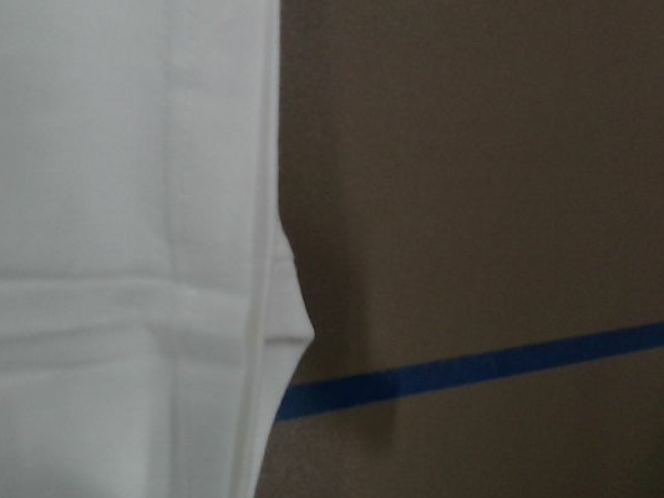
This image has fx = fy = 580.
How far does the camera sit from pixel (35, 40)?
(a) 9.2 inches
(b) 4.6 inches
(b)
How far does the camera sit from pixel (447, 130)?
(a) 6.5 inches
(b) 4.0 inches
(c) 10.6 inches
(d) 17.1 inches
(a)
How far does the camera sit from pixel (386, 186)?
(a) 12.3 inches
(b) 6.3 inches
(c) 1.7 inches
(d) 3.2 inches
(b)
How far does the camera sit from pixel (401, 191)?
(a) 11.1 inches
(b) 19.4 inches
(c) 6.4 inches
(c)
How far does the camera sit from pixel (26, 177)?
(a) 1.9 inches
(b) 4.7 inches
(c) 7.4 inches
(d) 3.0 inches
(b)
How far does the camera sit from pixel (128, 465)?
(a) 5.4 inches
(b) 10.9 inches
(a)
